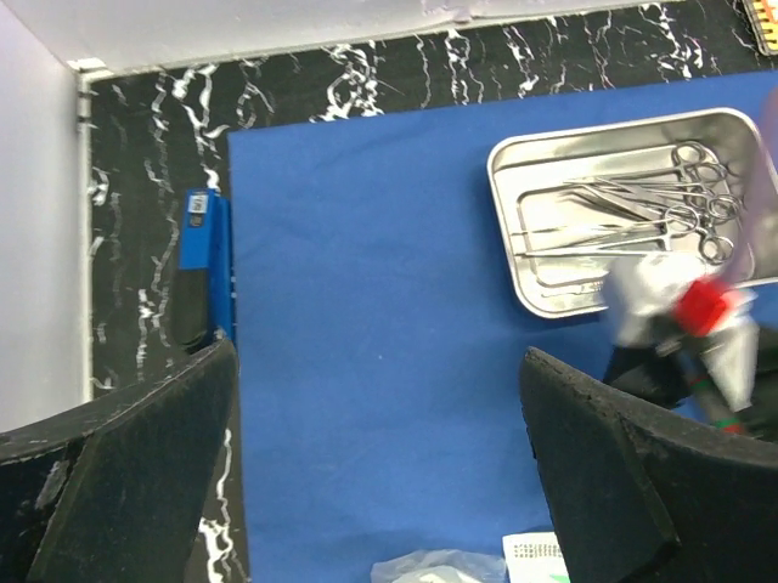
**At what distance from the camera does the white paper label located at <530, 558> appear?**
The z-distance from the camera to the white paper label located at <530, 558> is 0.361 m.

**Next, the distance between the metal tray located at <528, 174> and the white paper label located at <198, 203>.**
The direct distance between the metal tray located at <528, 174> and the white paper label located at <198, 203> works out to 0.296 m.

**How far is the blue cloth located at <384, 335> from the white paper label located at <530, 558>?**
The distance separating the blue cloth located at <384, 335> and the white paper label located at <530, 558> is roughly 0.205 m.

